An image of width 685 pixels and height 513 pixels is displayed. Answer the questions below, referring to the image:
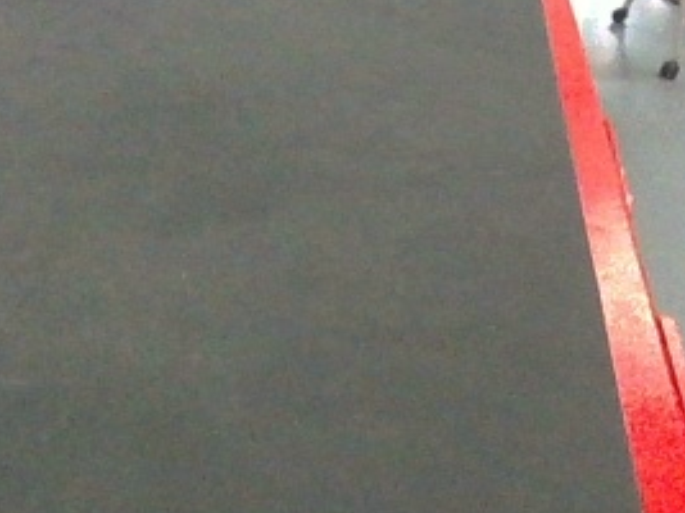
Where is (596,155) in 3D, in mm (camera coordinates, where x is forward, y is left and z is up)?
(719, -178, 70)

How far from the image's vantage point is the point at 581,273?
1.872 ft

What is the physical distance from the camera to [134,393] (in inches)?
17.53

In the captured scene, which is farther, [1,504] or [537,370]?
[537,370]

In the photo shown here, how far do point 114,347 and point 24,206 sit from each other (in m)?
0.15

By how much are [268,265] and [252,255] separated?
1.4 cm

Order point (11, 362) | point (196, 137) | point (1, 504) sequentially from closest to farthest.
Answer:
point (1, 504)
point (11, 362)
point (196, 137)

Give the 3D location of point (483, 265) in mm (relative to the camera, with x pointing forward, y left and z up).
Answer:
(568, -78, -6)

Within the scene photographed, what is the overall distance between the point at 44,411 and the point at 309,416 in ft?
0.36

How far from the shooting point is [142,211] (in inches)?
23.27

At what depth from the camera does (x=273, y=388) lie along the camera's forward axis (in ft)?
1.49

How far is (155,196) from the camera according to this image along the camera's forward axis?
60.8cm

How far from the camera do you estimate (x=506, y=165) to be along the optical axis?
27.07 inches

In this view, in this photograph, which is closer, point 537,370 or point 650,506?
point 650,506

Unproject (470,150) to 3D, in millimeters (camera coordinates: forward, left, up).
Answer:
(708, -88, 72)

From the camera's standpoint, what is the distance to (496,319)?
519mm

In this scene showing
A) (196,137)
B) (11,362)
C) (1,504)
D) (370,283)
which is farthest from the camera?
(196,137)

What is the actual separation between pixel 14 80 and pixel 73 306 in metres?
0.29

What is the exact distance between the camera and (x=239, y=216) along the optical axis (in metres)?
0.59

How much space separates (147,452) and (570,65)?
1.925ft

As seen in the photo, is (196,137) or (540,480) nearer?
(540,480)

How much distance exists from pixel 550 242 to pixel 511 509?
0.24 m

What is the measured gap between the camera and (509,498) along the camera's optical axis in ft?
1.32
